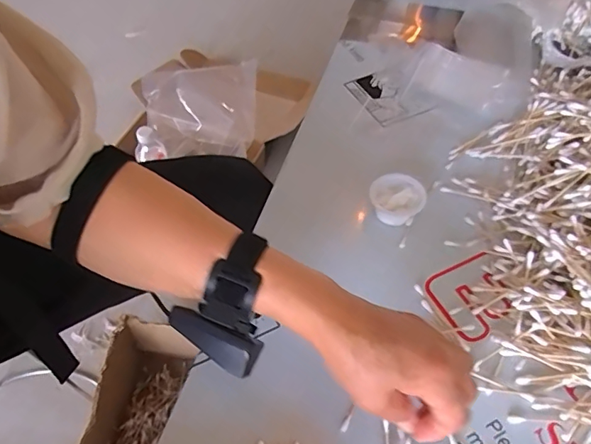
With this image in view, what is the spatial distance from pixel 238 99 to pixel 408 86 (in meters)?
0.57

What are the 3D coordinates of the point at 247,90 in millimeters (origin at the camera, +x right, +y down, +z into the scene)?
(-113, -305, 1105)

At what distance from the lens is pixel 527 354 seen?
15.21 inches

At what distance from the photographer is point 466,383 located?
0.33m

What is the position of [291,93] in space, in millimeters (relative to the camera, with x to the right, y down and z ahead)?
(-11, -351, 1306)

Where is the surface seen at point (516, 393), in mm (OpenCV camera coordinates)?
(177, 138, 386)

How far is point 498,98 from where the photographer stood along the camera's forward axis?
574 millimetres

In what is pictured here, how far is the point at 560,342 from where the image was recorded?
0.39m

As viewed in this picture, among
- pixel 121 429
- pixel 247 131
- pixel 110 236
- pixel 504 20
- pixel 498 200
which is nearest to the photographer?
pixel 110 236

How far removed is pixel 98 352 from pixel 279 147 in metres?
0.55

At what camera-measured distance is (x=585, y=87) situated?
54.8cm

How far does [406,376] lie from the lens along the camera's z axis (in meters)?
0.30

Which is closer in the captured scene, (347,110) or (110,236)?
(110,236)

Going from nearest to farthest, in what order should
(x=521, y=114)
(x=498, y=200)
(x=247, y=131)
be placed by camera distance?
(x=498, y=200)
(x=521, y=114)
(x=247, y=131)

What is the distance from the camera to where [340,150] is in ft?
1.88

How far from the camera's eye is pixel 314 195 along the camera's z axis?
0.54m

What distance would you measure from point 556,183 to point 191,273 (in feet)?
1.20

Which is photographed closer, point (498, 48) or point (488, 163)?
point (488, 163)

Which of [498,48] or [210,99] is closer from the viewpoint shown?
[498,48]

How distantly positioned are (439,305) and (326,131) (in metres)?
0.26

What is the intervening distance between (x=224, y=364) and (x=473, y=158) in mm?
366

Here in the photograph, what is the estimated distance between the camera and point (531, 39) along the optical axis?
58.9 centimetres

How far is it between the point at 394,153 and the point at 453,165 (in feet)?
0.22
